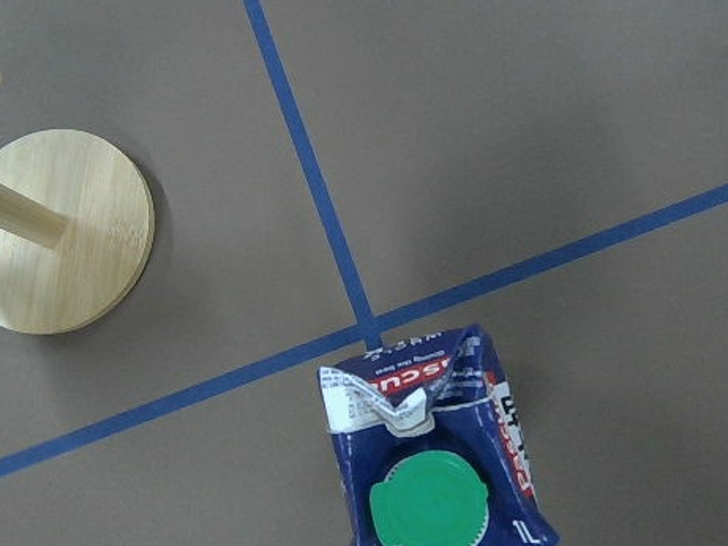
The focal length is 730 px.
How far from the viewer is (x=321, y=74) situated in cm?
45.7

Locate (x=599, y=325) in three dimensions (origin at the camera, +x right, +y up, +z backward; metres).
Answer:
(0.132, -0.030, -0.413)

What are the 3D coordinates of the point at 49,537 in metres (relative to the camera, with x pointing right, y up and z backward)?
(-0.178, -0.150, -0.425)

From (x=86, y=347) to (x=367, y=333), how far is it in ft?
0.552

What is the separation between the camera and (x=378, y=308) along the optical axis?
0.428m

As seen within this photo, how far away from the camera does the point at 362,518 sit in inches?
8.84

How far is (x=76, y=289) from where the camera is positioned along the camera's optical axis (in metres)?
0.436

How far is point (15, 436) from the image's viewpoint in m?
0.437

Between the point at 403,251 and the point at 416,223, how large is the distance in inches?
0.74

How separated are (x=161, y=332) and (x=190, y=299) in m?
0.025

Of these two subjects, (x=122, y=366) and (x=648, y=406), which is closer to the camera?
(x=648, y=406)

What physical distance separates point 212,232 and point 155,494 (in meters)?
0.154

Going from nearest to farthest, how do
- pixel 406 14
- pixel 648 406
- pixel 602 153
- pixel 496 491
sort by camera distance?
pixel 496 491 → pixel 648 406 → pixel 602 153 → pixel 406 14

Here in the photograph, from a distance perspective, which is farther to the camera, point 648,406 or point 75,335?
point 75,335

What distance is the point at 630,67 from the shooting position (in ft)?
1.435

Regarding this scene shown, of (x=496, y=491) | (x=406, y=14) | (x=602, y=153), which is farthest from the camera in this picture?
(x=406, y=14)

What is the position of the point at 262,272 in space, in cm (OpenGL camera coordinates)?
(-6.0, 0.1, -43.9)

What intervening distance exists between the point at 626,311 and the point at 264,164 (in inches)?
9.04

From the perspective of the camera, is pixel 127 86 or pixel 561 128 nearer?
pixel 561 128

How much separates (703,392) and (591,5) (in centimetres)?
23.9

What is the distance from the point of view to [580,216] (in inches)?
16.73

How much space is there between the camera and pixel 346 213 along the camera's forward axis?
1.443ft

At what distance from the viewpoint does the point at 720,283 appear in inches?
16.16
